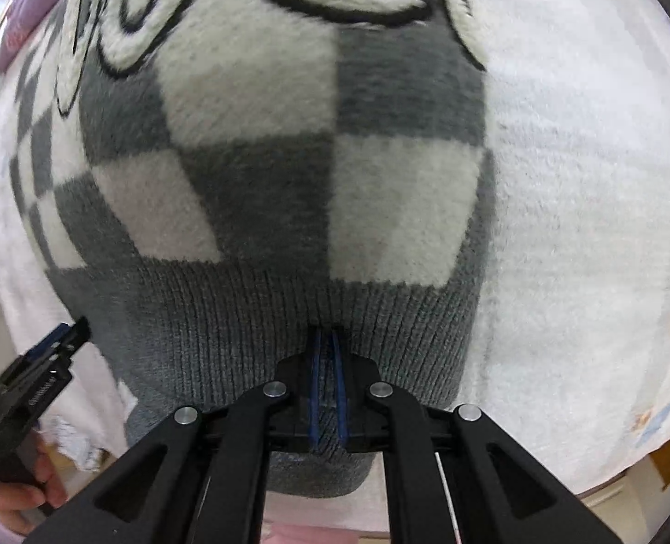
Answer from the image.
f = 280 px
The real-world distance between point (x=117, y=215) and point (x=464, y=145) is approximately 146 mm.
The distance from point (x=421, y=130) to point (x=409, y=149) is 8 mm.
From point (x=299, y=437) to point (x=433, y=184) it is 86 mm.
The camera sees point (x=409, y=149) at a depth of 85 mm.
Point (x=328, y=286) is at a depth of 103 mm.
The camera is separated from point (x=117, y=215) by 101 mm.
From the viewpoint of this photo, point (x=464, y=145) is 82 mm away.
